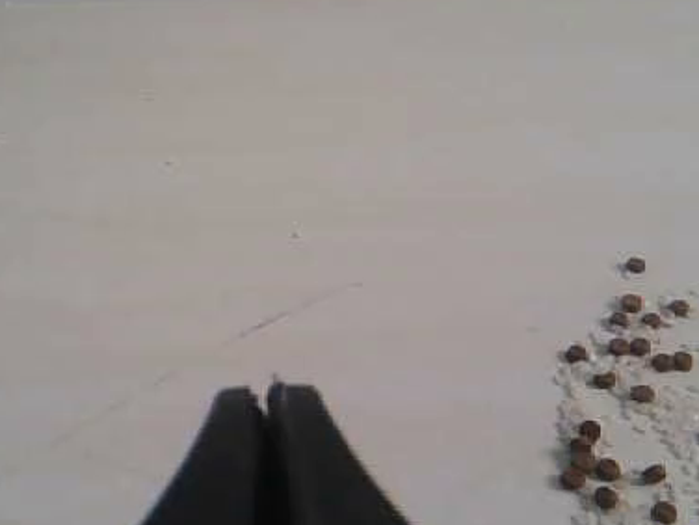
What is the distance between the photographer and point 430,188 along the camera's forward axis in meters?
0.469

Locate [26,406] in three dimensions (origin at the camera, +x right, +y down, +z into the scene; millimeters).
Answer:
(-125, 56, 350)

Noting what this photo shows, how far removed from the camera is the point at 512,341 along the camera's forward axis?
0.384 metres

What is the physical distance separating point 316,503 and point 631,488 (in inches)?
10.51

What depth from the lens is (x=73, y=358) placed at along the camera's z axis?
14.58 inches

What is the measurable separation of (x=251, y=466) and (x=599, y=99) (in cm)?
48.5

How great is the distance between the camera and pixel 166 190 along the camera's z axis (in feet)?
1.527

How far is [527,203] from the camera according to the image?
46.0 centimetres

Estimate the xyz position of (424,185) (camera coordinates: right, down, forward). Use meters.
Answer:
(0.038, -0.040, 0.472)

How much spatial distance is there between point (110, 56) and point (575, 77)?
29.3 cm

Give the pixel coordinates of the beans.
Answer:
[642,393]

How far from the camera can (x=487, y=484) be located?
32.9 centimetres

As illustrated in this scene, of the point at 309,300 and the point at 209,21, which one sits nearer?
the point at 309,300

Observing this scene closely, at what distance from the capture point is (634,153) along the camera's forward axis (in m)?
0.497

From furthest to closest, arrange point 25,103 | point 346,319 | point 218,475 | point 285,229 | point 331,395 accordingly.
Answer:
1. point 25,103
2. point 285,229
3. point 346,319
4. point 331,395
5. point 218,475

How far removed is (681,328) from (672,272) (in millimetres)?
36

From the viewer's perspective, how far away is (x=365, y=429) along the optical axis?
1.137 feet

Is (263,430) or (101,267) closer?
(263,430)
